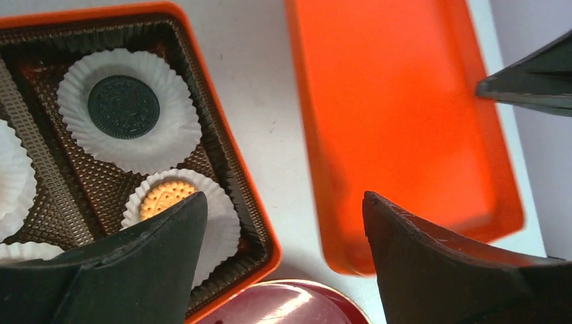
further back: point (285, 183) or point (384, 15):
Point (285, 183).
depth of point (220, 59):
26.0 centimetres.
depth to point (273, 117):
28.3 centimetres.
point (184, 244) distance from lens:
11.5 centimetres.
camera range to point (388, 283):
11.3 centimetres.
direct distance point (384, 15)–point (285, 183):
16.9 centimetres.
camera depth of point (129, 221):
20.3 centimetres.
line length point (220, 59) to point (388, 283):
22.6 centimetres.
